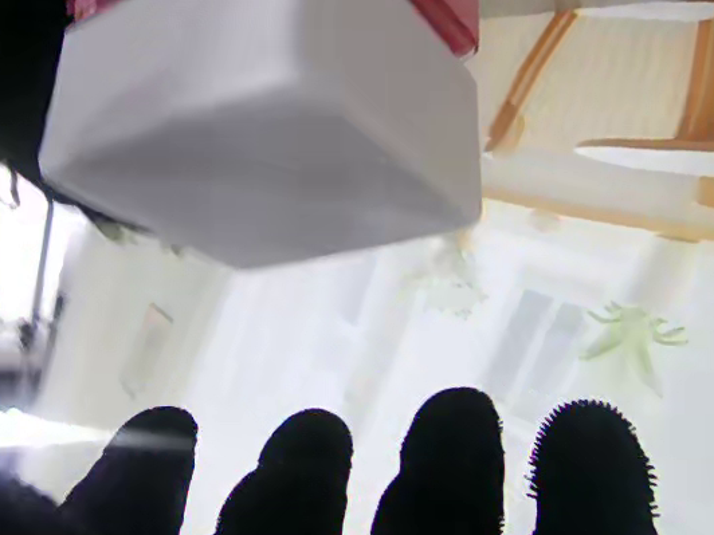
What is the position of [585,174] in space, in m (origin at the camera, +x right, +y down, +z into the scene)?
(0.179, -0.076, 0.622)

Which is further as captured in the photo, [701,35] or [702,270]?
[701,35]

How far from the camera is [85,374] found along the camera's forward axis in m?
1.183

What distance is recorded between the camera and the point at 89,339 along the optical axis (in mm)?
1210

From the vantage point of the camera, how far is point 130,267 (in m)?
1.177

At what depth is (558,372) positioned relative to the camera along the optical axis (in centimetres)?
57.5

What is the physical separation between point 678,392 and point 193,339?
0.646m

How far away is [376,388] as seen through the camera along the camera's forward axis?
733mm

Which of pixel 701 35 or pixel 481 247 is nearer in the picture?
pixel 701 35

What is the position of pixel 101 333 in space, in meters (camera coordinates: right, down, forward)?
(-0.429, 0.110, 1.184)

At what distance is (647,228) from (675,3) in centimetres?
17.5

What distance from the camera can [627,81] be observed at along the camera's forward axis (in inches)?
24.32

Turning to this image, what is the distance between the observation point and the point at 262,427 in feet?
2.770

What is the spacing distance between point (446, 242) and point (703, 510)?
1.067 feet

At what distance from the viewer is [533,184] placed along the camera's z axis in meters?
0.660

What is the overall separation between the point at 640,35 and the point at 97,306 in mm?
938

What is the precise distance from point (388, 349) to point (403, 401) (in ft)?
0.199

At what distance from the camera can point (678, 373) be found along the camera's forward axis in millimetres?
502

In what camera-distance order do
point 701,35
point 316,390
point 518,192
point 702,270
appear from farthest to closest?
point 316,390
point 518,192
point 701,35
point 702,270

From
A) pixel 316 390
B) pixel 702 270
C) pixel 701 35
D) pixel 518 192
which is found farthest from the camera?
pixel 316 390

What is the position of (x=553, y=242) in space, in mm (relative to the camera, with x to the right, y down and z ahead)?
(154, -22, 626)

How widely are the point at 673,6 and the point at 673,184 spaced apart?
5.62 inches
